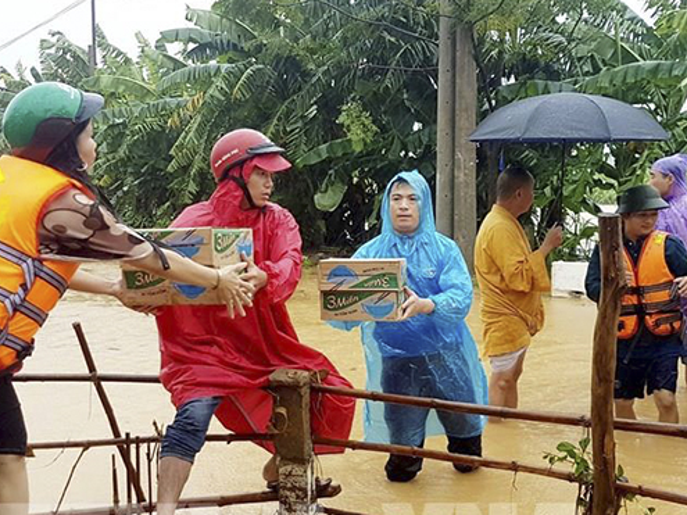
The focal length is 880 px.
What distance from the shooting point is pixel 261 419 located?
3287 mm

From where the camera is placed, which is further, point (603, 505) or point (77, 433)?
point (77, 433)

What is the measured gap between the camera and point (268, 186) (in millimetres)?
3268

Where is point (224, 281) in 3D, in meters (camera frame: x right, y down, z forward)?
(-0.38, 0.07, 2.79)

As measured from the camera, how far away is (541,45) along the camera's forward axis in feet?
36.6

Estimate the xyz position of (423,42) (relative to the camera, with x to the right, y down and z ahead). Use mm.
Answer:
(1088, -2914, 12035)

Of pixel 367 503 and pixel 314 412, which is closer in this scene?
pixel 314 412

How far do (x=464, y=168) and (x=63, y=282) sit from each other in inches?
323

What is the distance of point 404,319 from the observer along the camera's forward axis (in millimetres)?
3688

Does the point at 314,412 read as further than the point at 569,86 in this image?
No

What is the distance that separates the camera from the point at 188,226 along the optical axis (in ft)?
10.6

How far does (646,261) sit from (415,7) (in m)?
6.89

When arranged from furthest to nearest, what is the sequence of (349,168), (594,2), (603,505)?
(349,168), (594,2), (603,505)

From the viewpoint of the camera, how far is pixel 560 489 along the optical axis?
418 centimetres

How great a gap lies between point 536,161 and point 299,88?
3812 millimetres

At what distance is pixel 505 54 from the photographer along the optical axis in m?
11.4

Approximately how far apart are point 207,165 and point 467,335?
33.4 ft

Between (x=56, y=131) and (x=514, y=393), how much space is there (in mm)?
3240

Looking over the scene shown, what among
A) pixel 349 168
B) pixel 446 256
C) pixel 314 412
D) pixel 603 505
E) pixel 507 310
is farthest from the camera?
pixel 349 168

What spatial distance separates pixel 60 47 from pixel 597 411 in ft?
67.2

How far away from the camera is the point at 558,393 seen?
6.03 metres

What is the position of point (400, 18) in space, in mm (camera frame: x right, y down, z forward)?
(761, -3200, 11896)

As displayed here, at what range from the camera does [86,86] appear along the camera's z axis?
15999 millimetres
